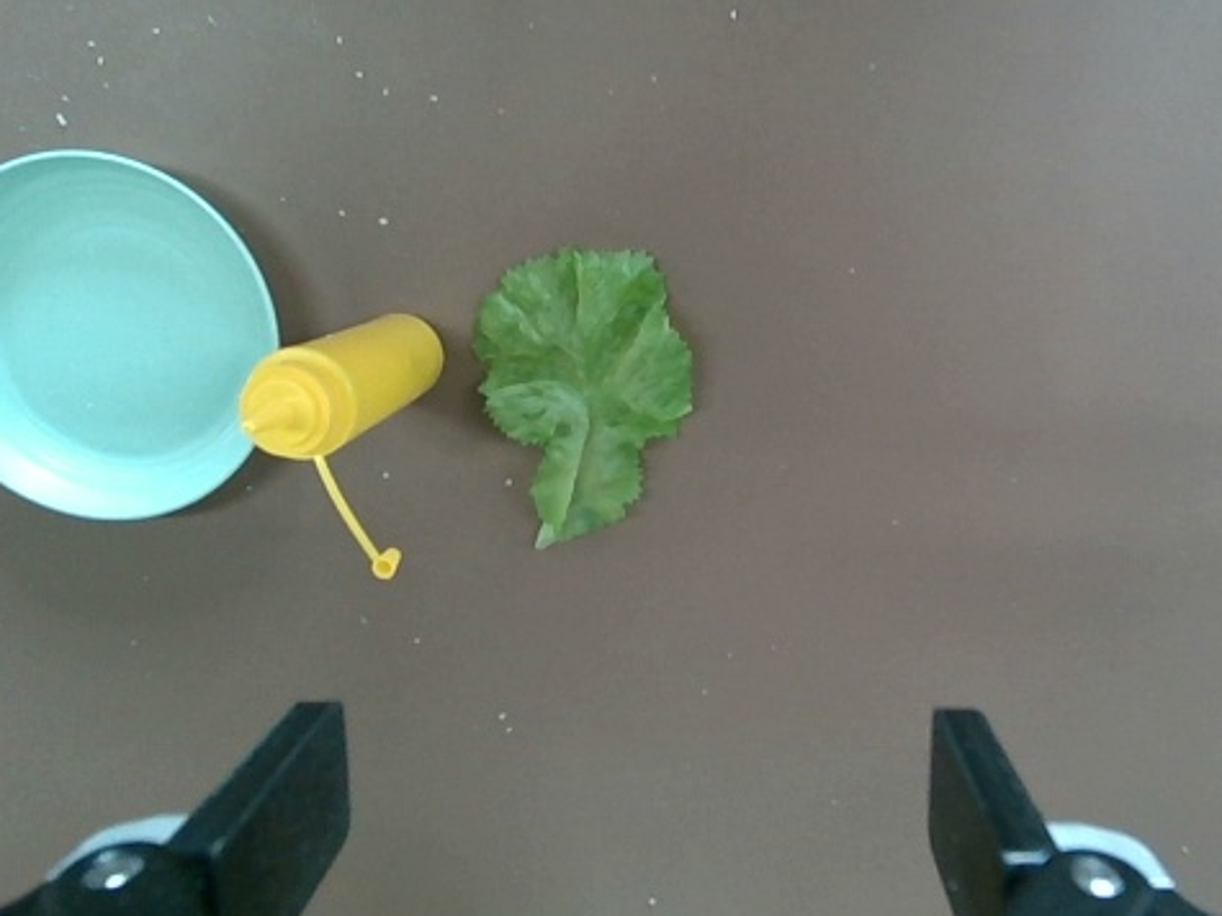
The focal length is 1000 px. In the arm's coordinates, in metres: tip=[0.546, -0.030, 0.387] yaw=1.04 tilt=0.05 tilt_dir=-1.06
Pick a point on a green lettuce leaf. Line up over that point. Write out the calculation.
Green lettuce leaf: pixel (590, 371)
Spot straight below the gripper: (704, 368)
Gap right in the image: about -0.061 m
Gap up in the image: about 0.000 m
Image right, in the arm's axes = (cos(yaw), sin(yaw)) = (cos(1.04), sin(1.04)) = (0.506, 0.862)
Image up, in the arm's axes = (-sin(yaw), cos(yaw)) = (-0.862, 0.506)
Move = gap right * image right + gap up * image up = -0.061 * (0.506, 0.862) + 0.000 * (-0.862, 0.506) = (-0.031, -0.053) m
New position = tip + move = (0.546, -0.030) + (-0.031, -0.053) = (0.515, -0.083) m
Distance to move = sqrt((-0.031)^2 + (-0.053)^2) = 0.061 m
Lined up before the move (within 0.02 m)? 0.061 >= 0.02, so no
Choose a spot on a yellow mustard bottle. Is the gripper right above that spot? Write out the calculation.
Yellow mustard bottle: pixel (310, 397)
Spot straight below the gripper: (704, 368)
Gap right in the image: about -0.154 m
Gap up in the image: about 0.014 m, ignoring height (the point only appears below the landing spot because of the viewpoint)
Image right, in the arm's axes = (cos(yaw), sin(yaw)) = (cos(1.04), sin(1.04)) = (0.506, 0.862)
Image up, in the arm's axes = (-sin(yaw), cos(yaw)) = (-0.862, 0.506)
Move = gap right * image right + gap up * image up = -0.154 * (0.506, 0.862) + 0.014 * (-0.862, 0.506) = (-0.090, -0.126) m
New position = tip + move = (0.546, -0.030) + (-0.090, -0.126) = (0.456, -0.156) m
Distance to move = sqrt((-0.090)^2 + (-0.126)^2) = 0.155 m
Lined up (within 0.02 m)? 0.155 >= 0.02, so no
